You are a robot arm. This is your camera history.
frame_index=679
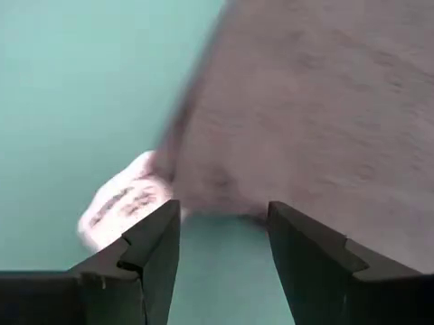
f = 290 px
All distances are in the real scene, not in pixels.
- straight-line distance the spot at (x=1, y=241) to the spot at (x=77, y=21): 135 mm
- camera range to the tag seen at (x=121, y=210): 137 mm
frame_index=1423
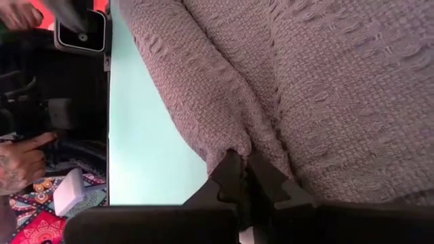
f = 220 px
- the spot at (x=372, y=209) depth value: 35 mm
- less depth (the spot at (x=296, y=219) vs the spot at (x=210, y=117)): the spot at (x=296, y=219)
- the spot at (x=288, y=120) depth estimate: 108 mm
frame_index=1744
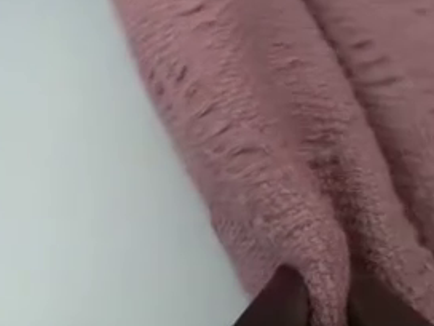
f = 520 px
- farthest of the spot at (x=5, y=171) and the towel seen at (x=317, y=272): the spot at (x=5, y=171)
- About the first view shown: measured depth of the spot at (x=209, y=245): 152 mm
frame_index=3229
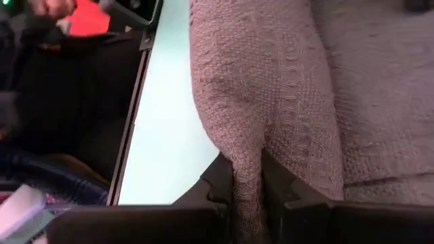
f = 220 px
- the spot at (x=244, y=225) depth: 81 mm
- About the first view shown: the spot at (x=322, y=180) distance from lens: 168 mm
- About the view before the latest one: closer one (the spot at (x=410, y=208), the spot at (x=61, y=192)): the spot at (x=410, y=208)
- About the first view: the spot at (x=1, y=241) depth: 120 mm
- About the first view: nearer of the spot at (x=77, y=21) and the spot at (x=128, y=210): the spot at (x=128, y=210)
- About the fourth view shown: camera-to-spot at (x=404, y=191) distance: 112 mm
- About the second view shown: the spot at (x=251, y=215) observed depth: 85 mm
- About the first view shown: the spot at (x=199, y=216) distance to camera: 156 mm
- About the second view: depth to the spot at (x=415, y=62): 81 mm
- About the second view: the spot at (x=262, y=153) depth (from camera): 108 mm
